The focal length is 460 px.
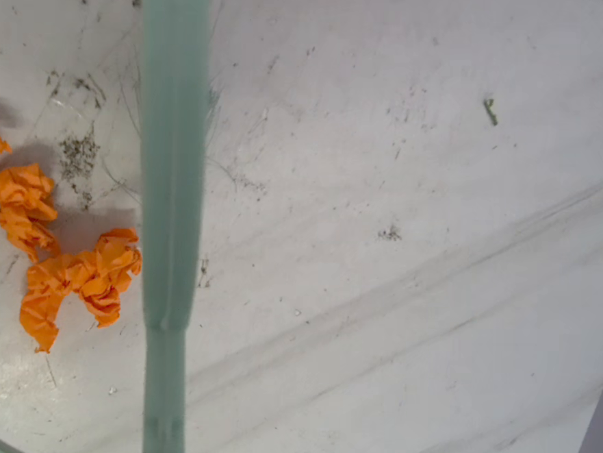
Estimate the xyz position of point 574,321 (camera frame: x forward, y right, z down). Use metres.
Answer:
(0.341, 0.156, 0.057)

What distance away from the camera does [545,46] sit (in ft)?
0.89

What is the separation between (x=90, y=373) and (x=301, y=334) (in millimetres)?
107

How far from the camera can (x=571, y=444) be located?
0.38 m

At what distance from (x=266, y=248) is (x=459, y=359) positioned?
5.74 inches

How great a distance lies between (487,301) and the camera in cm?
30.0

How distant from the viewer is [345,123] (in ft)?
0.74

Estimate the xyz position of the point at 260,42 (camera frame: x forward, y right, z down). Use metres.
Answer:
(0.198, -0.019, -0.070)

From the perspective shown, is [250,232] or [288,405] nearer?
[250,232]

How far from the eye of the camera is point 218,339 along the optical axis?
21.9cm

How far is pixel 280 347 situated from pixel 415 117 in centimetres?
11.9

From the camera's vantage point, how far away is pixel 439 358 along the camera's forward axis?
0.29 m

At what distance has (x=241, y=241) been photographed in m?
0.21

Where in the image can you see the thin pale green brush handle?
(172, 225)

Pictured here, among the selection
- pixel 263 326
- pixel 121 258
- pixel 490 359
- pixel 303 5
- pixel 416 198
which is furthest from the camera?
pixel 490 359

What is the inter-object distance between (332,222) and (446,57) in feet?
0.28

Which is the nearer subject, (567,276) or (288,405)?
(288,405)

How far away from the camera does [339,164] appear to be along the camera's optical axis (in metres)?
0.23
